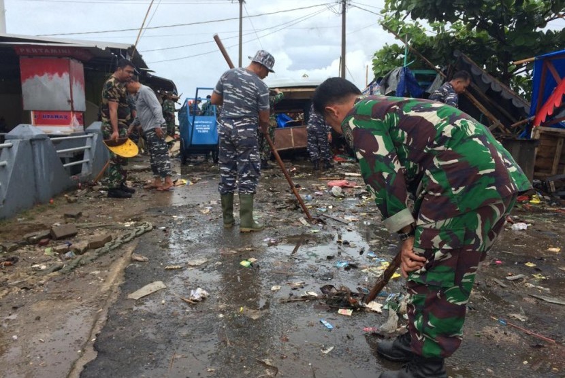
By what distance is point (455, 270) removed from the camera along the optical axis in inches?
73.2

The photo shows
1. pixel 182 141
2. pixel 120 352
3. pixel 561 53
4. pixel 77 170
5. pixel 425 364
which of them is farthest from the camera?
pixel 182 141

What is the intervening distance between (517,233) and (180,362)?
434 cm

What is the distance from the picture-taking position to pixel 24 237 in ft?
14.2

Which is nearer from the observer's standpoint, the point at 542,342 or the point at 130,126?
the point at 542,342

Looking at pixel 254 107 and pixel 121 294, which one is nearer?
pixel 121 294

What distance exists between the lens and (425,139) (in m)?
1.86

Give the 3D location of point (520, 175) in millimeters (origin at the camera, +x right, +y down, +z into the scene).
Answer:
(1106, -65, 1914)

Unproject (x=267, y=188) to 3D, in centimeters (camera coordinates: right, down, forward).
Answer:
(-28, -1, 779)

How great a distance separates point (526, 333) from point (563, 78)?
583cm

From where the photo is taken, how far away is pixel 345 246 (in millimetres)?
4367

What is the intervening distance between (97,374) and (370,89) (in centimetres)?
1091

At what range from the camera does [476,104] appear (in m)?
8.98

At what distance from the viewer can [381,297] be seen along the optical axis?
3123mm

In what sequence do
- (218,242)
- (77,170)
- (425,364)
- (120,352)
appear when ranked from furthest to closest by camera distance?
(77,170) > (218,242) > (120,352) > (425,364)

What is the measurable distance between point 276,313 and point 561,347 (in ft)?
5.85

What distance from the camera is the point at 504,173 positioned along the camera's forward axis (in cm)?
182

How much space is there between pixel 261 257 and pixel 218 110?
7.04m

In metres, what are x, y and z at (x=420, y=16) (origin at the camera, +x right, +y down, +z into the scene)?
(3.15, -3.95, 9.42)

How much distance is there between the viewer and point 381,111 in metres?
1.93

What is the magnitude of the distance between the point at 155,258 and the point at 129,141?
332 centimetres

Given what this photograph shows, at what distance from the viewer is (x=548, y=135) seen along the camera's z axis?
7074 millimetres

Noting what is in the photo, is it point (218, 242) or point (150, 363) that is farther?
point (218, 242)
